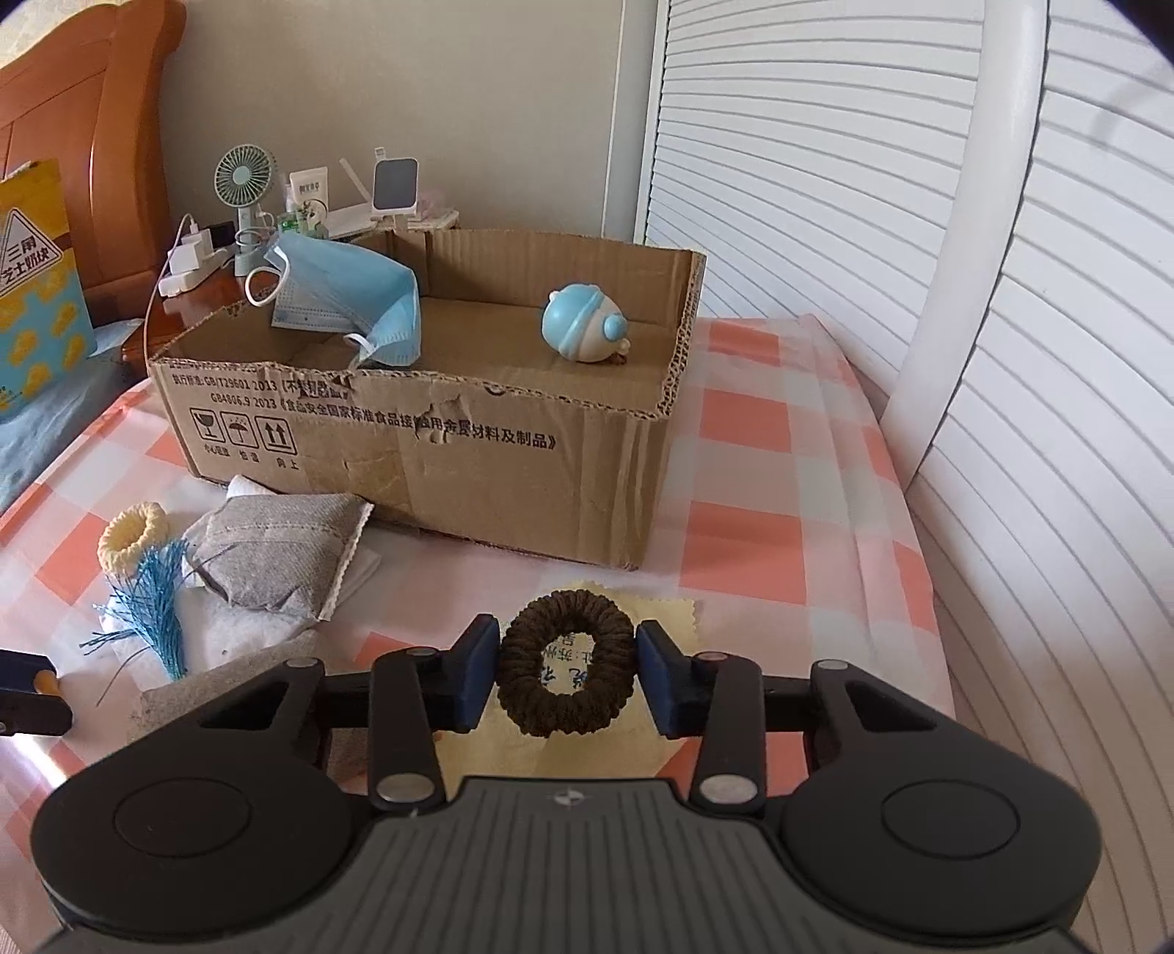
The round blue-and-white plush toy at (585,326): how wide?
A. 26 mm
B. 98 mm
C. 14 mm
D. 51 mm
D
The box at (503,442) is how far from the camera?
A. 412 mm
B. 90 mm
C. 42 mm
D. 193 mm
D
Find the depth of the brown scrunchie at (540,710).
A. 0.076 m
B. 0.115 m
B
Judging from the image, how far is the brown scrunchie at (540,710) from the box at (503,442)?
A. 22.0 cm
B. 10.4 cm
B
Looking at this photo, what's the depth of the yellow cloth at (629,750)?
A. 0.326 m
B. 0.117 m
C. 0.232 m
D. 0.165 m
D
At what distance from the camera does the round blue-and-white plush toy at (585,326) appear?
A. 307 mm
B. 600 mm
A
